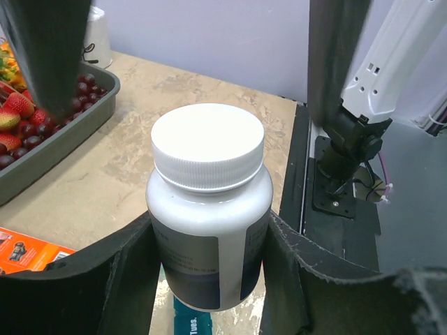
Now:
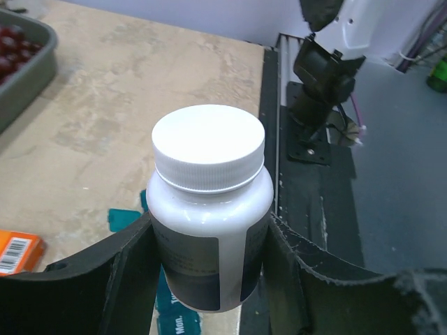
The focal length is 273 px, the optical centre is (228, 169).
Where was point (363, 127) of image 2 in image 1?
[390, 185]
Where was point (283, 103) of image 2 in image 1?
[312, 155]
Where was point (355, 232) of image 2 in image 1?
hidden
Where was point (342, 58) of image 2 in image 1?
[368, 122]
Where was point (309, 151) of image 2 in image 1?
[334, 203]
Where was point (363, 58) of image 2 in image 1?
[390, 120]
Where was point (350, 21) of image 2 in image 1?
[375, 92]
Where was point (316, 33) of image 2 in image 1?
[343, 98]
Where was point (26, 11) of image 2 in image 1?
[97, 62]
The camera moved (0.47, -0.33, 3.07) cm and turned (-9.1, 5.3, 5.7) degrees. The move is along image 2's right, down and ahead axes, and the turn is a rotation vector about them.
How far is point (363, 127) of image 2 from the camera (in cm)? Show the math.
In image 1: (390, 185)
Lens distortion: small
With the camera's turn undone = (390, 185) rotated by (9.1, -5.3, -5.7) degrees = (357, 128)
Disparity in x = 357 - 363 = -6 px, too small to triangulate
Estimated depth: about 49.3 cm
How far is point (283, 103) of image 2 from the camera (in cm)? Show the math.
In image 1: (312, 155)
Lens distortion: small
With the camera's turn undone = (312, 155) rotated by (9.1, -5.3, -5.7) degrees = (283, 105)
Disparity in y = 105 - 103 = 2 px, too small to triangulate
Estimated depth: about 51.3 cm
